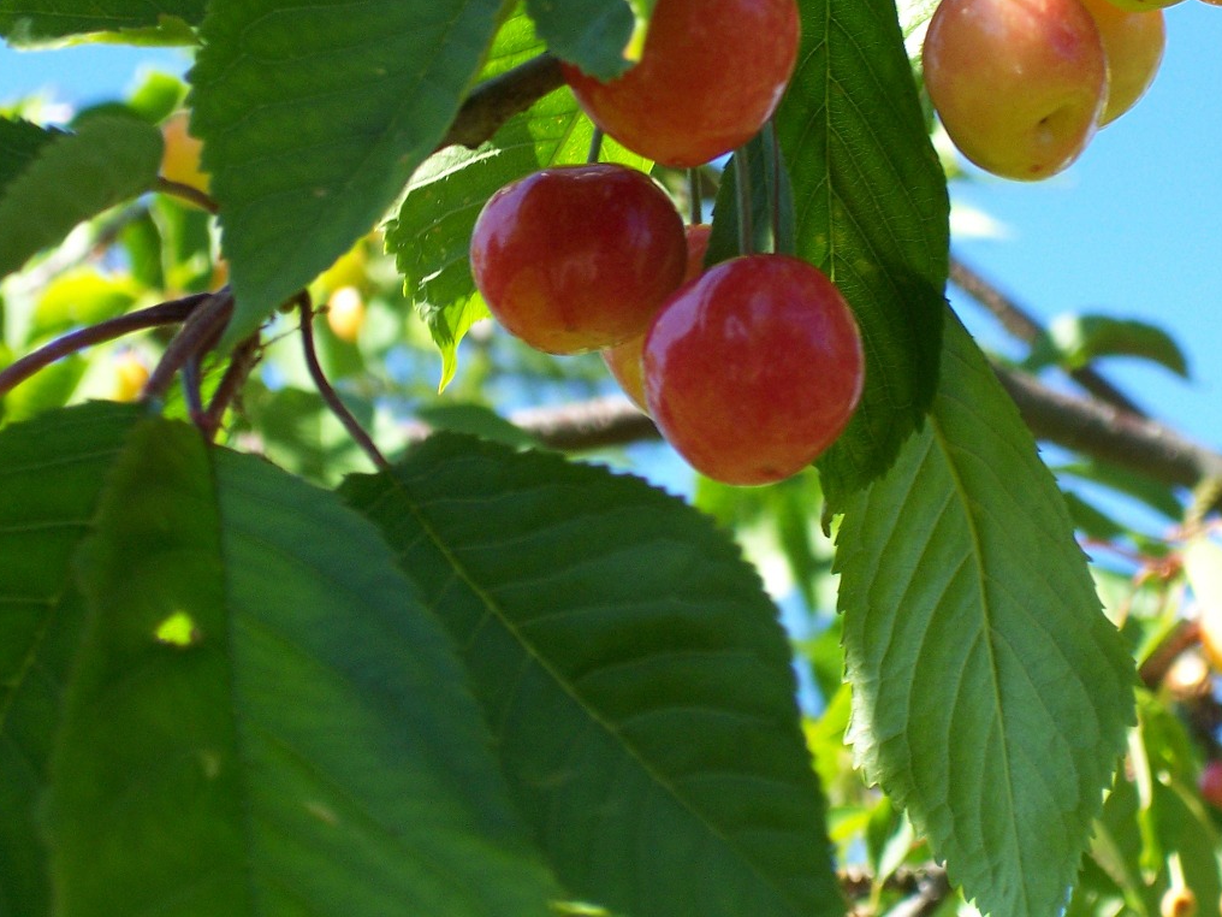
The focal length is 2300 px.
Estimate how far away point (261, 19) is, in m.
0.193
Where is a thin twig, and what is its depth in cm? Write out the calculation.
Position in the image: (330, 389)
Opposite edges: (295, 301), (380, 471)
Span in pixels = √((380 − 295)² + (471 − 301)²) = 190 px
Real span ≈ 1.8 cm
Depth = focal length × real span / span in pixels = 2300 × 1.8 / 190 = 21.8 cm
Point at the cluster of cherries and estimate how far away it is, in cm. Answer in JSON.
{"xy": [641, 255], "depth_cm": 22.8}
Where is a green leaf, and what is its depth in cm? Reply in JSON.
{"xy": [862, 175], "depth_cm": 24.2}
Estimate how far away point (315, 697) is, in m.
0.181
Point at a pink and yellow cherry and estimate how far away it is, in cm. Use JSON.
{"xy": [703, 52], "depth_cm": 19.9}
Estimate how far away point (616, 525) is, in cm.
20.3
